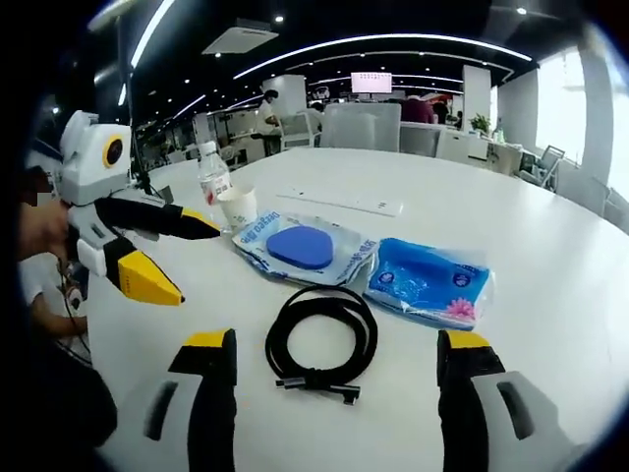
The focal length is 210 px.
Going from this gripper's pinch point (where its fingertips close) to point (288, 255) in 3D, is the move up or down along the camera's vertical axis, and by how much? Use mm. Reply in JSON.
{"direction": "up", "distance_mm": 37}

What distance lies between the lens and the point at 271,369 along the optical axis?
15.2 centimetres

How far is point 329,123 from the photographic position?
993 millimetres

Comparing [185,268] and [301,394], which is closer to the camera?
[301,394]

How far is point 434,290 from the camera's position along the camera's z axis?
0.199 meters

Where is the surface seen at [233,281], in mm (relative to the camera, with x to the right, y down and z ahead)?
(-120, 51, 234)

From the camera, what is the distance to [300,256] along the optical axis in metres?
0.256

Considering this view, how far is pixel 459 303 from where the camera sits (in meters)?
0.181

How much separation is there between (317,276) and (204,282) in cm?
15.3

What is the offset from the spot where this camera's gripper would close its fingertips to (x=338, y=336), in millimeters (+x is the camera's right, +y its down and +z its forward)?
(-4, 31, 46)

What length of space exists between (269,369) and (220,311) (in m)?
0.092

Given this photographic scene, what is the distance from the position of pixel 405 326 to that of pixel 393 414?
0.274 feet

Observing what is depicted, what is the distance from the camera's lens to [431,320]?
0.570ft

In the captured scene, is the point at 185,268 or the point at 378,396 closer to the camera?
the point at 378,396

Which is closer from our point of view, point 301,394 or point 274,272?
point 301,394

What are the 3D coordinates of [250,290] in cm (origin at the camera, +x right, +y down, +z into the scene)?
(-9.3, 5.8, 22.3)

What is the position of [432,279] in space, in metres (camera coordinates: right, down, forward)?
(0.114, 0.044, 0.209)

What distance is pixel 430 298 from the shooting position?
0.632 ft

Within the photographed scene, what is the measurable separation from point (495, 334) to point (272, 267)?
0.867 feet

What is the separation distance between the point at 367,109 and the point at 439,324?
41.33 inches

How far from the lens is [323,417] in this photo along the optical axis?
11.6 cm

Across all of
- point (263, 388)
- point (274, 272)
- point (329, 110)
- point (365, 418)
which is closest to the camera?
point (365, 418)

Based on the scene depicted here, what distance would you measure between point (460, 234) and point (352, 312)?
210 millimetres

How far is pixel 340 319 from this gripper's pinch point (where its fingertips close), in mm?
64

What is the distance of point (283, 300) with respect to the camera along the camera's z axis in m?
0.211

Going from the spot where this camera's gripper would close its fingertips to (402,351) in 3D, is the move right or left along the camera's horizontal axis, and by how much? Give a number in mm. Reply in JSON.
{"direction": "right", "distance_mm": 51}

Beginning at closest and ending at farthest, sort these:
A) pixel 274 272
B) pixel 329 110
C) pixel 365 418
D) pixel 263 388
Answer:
pixel 365 418 → pixel 263 388 → pixel 274 272 → pixel 329 110
